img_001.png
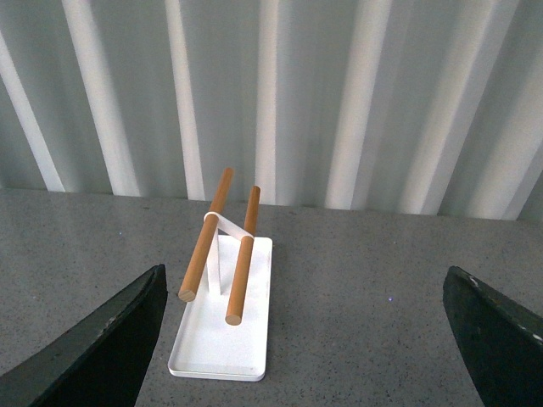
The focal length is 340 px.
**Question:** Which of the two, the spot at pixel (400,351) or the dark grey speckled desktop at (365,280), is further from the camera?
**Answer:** That would be the dark grey speckled desktop at (365,280).

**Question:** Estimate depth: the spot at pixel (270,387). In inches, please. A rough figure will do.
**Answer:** It's roughly 14 inches from the lens.

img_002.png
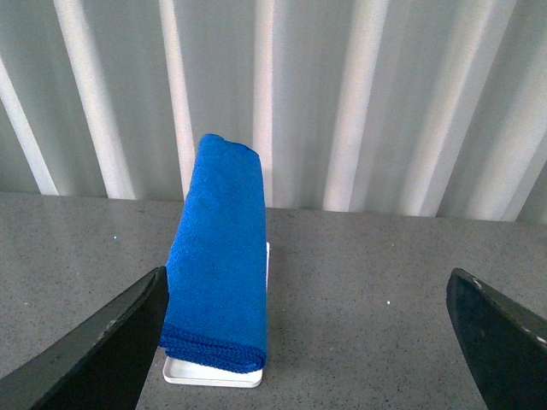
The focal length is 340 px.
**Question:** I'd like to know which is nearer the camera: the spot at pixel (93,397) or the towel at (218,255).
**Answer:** Going with the spot at pixel (93,397).

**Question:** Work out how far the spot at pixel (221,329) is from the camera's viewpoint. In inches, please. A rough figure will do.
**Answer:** It's 11 inches away.

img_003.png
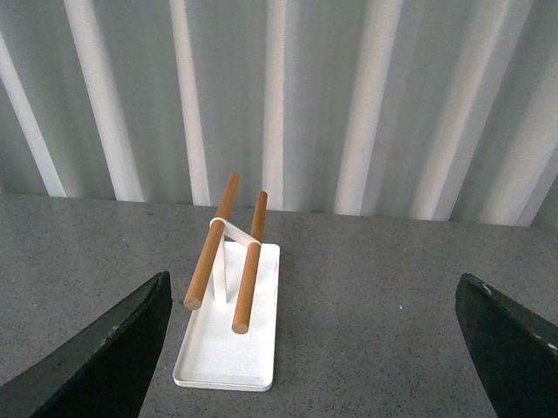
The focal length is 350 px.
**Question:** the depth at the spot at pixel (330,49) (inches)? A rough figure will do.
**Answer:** It's roughly 21 inches from the lens.

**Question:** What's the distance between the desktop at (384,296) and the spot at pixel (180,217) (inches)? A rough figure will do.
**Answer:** My estimate is 15 inches.

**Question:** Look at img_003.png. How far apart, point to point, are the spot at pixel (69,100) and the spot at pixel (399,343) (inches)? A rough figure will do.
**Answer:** The distance is about 26 inches.

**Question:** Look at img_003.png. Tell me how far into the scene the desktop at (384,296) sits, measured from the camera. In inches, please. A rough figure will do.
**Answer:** 19 inches, roughly.

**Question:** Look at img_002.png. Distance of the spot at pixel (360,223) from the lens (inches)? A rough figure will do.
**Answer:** It's 26 inches away.

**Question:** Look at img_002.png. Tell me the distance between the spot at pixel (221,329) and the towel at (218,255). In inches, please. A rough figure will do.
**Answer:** 3 inches or so.

